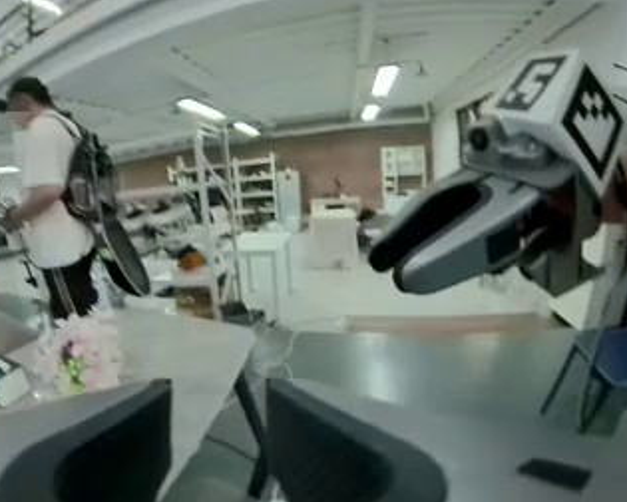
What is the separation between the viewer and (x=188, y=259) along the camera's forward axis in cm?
250.0

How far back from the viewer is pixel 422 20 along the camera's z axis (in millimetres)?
2630

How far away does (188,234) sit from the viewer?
2.294 metres

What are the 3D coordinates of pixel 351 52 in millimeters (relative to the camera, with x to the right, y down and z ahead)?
(566, -2360, 3296)

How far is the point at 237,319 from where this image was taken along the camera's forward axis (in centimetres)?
180.3

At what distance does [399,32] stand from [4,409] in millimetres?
4010

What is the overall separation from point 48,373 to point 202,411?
0.992 ft

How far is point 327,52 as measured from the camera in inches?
127.06

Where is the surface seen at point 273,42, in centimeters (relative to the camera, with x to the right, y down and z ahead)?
(-31.2, -219.8, 276.5)

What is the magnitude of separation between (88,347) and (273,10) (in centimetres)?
232.2

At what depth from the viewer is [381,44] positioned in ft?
10.184

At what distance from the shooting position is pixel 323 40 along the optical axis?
2894 millimetres

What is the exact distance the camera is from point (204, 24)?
1.761 meters

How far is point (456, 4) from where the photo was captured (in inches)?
91.66

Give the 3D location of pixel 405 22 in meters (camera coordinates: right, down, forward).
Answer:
(1.052, -2.251, 2.650)
